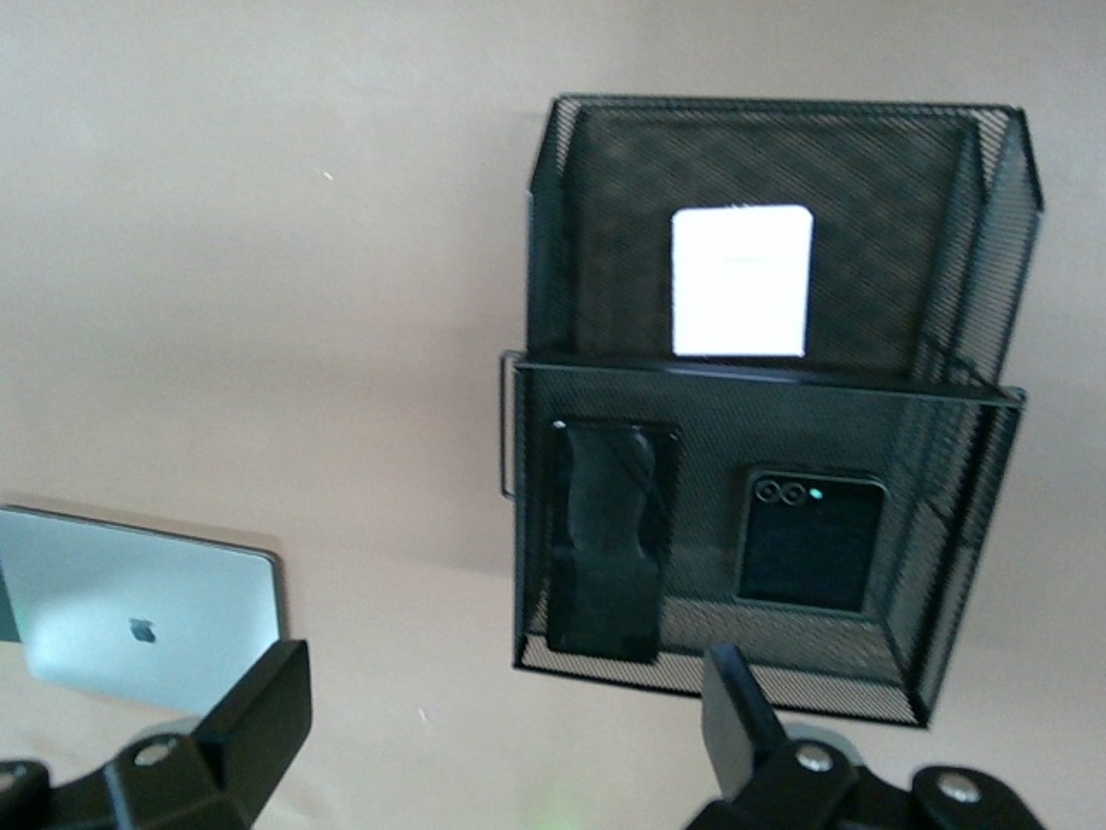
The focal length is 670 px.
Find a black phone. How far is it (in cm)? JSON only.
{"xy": [807, 523], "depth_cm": 37.4}
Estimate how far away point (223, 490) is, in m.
0.596
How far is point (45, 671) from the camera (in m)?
0.706
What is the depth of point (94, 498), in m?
0.626
